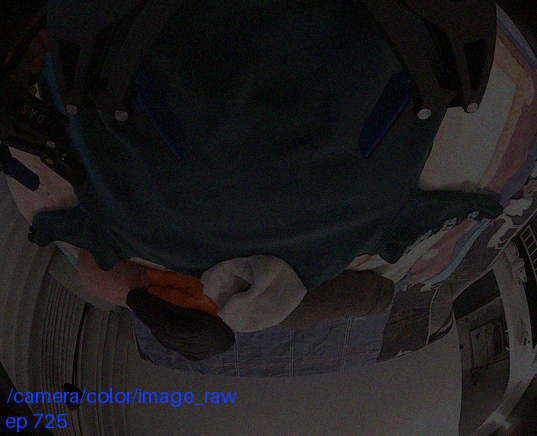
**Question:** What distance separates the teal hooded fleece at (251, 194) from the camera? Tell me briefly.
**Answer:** About 9.2 in from the camera.

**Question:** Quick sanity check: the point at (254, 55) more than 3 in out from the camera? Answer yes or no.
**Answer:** Yes

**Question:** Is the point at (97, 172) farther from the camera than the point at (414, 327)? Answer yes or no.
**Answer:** No

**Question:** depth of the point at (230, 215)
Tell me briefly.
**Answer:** About 10.3 in.

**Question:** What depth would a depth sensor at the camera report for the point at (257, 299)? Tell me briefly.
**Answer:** Depth: 15.4 in.

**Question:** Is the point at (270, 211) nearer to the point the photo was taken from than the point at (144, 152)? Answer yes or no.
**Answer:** No

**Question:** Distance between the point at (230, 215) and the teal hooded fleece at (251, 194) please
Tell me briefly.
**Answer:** Straight line: 1.8 in.

